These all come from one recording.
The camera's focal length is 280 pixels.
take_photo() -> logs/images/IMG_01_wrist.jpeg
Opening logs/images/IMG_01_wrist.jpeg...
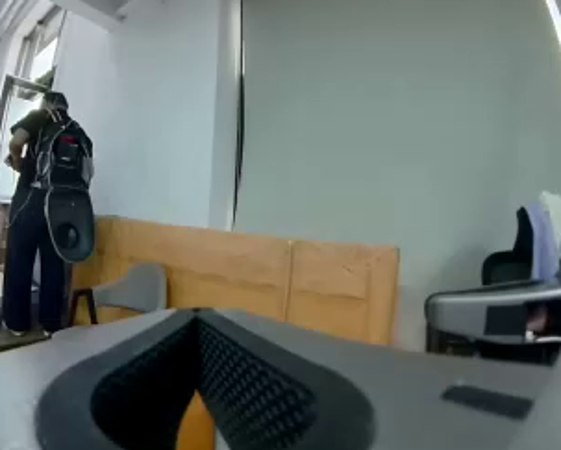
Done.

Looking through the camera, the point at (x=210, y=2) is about 1.3 metres away.
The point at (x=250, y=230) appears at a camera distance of 1.6 metres.
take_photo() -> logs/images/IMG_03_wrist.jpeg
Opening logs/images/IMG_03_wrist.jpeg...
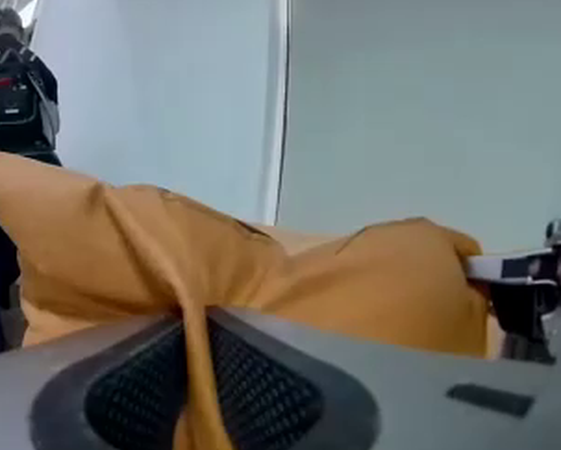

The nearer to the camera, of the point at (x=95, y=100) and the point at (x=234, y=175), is the point at (x=234, y=175).
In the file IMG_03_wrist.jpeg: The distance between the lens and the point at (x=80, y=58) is 1.3 metres.
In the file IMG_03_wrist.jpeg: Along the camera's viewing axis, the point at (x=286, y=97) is 1.2 metres out.
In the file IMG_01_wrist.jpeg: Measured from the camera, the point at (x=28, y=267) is 1.2 metres away.
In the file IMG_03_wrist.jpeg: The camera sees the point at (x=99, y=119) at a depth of 1.2 metres.
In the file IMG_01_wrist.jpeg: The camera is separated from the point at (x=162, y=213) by 1.5 metres.
